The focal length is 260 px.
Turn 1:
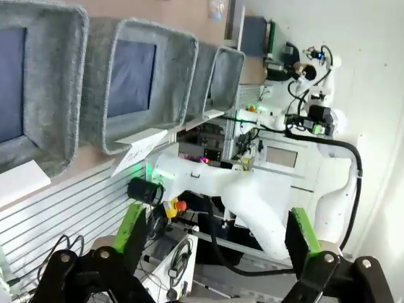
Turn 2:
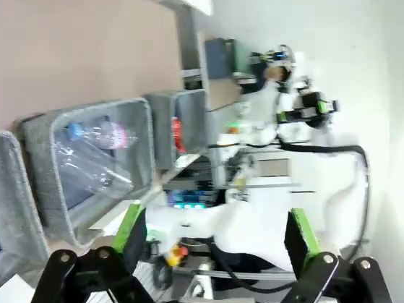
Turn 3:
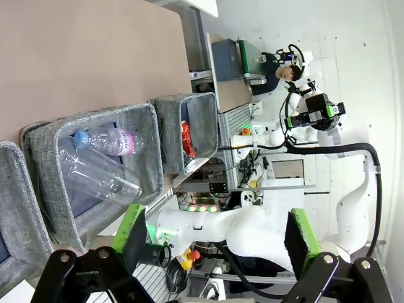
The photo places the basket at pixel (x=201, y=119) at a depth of 3.2 feet.
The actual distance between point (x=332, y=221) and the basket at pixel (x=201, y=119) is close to 9.5 feet.
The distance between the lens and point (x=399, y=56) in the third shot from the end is 7.4 feet.
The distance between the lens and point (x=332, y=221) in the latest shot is 10.0 feet.
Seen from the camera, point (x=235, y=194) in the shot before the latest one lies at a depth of 6.6 feet.
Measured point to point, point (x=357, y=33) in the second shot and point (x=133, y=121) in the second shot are 9.6 feet apart.
